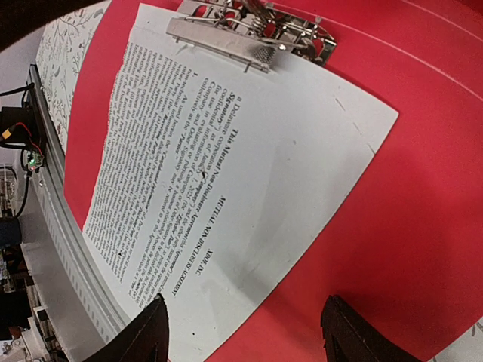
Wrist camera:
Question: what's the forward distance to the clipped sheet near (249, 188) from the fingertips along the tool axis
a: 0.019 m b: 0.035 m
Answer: b

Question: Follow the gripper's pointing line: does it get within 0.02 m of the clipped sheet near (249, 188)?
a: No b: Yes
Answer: a

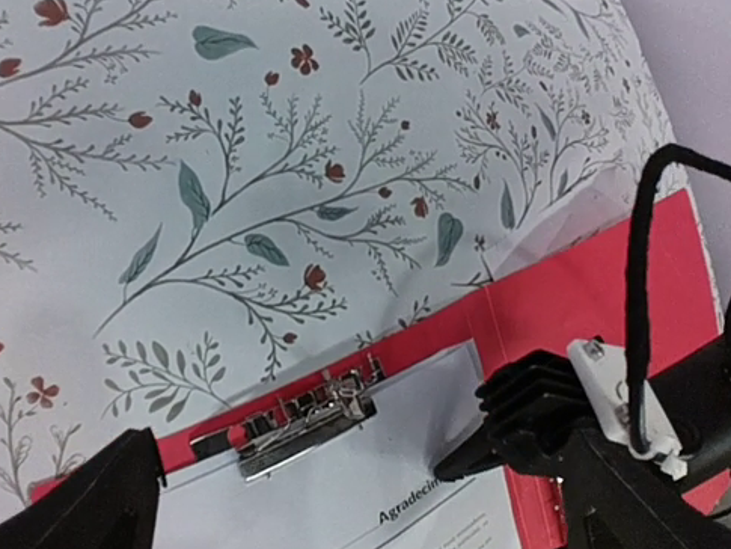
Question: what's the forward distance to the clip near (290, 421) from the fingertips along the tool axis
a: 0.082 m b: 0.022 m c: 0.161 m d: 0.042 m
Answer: a

